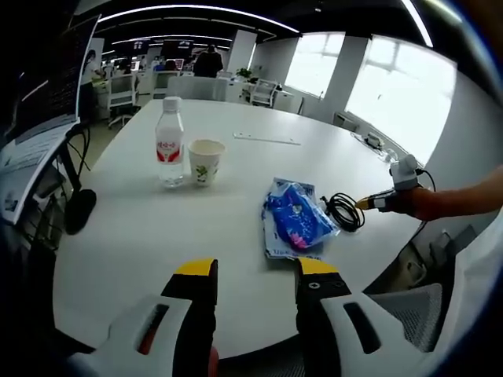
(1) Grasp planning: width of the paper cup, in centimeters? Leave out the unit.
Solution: 5.8
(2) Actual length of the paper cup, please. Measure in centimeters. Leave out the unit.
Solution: 9.3
